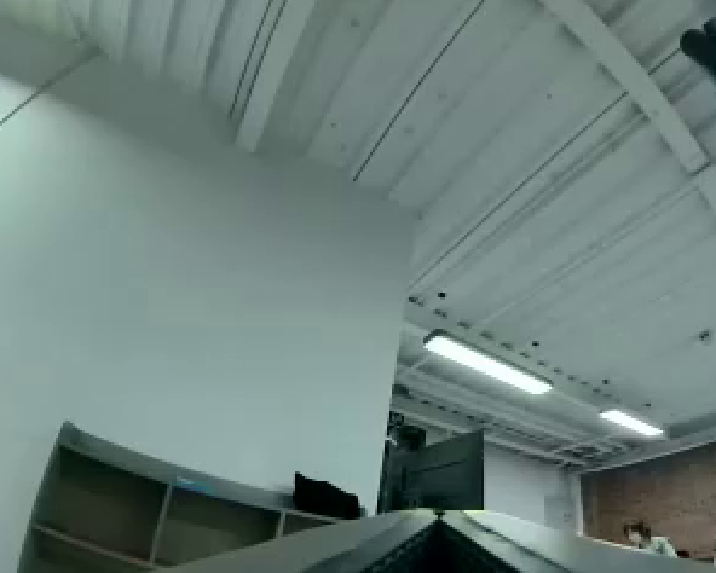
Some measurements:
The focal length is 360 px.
Question: Distance of the surface at (211, 412) from the lens?
Answer: about 1.10 m

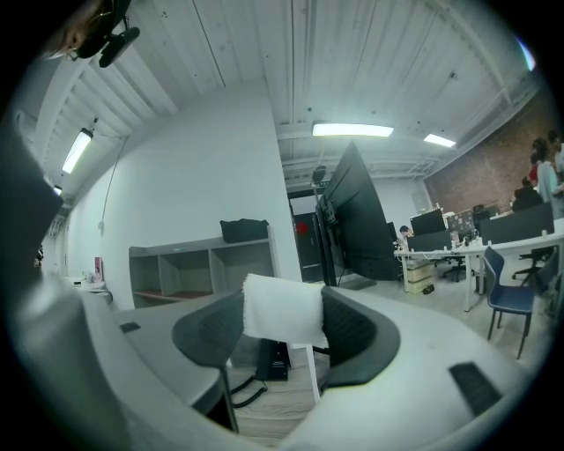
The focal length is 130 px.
Question: Distance of the surface at (204, 119) from the lens?
Answer: about 0.83 m

